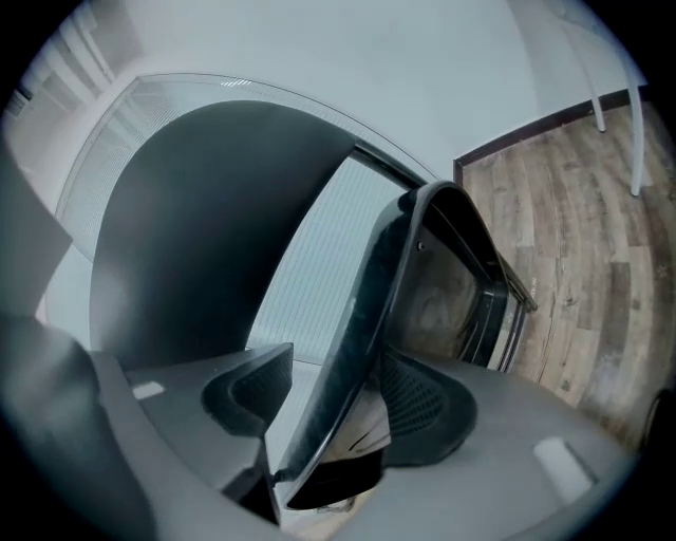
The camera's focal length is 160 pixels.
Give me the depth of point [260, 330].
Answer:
I'd estimate 526 millimetres.
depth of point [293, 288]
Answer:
Close to 561 millimetres.
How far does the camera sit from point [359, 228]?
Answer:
Looks like 633 millimetres.
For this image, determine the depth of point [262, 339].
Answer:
I'd say 528 millimetres.
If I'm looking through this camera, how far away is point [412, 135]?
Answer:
714 millimetres from the camera.
